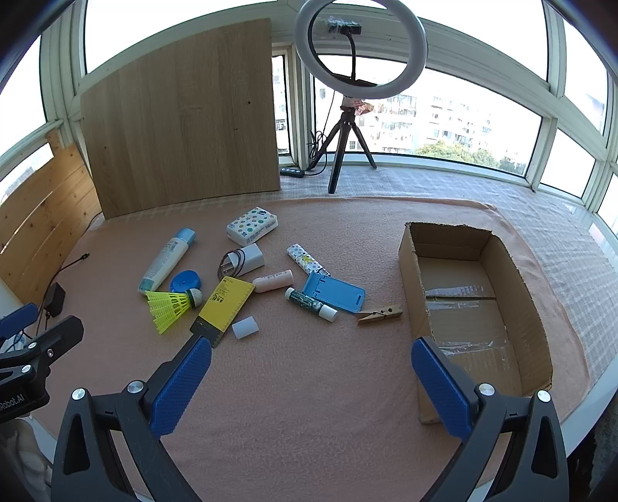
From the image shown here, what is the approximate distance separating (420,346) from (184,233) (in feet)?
1.326

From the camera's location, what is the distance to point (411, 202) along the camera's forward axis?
46.6cm

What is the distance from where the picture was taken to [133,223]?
473 millimetres

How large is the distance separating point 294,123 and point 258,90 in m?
0.146

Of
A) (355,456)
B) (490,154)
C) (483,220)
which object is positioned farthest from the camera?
(490,154)

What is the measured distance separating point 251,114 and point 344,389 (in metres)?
0.503

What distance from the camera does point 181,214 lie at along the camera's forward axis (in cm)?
47.4

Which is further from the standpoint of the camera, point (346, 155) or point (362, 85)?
point (346, 155)

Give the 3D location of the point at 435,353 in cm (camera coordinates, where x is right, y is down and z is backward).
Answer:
(5.1, 3.5, -8.2)

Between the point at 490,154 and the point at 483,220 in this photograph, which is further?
the point at 490,154

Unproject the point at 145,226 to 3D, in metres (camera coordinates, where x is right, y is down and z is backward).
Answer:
(-0.386, -0.096, -0.456)

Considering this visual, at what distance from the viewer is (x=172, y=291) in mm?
309

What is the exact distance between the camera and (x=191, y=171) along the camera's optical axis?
466 millimetres

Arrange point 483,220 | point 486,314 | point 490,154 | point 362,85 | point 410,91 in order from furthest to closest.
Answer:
1. point 490,154
2. point 410,91
3. point 483,220
4. point 362,85
5. point 486,314

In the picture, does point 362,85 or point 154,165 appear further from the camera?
point 154,165

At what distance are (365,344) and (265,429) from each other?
14.7 centimetres

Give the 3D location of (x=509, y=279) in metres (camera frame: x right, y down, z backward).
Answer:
(0.291, 0.018, -0.258)

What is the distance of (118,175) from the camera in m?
0.439

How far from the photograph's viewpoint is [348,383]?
23.2 centimetres

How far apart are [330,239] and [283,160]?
13.32 inches

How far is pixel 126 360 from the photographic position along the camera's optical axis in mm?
240

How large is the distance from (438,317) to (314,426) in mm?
203

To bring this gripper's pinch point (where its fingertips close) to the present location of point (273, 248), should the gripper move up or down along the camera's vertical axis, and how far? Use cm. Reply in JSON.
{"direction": "up", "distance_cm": 6.8}

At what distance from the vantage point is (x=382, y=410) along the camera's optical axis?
0.208 metres

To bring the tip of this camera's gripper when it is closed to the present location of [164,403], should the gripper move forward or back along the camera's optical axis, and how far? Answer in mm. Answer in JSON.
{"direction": "back", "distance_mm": 72}

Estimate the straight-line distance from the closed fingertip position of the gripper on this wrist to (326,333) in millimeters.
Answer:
153

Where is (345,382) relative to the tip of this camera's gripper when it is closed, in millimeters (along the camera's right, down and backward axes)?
(36, 87, -104)
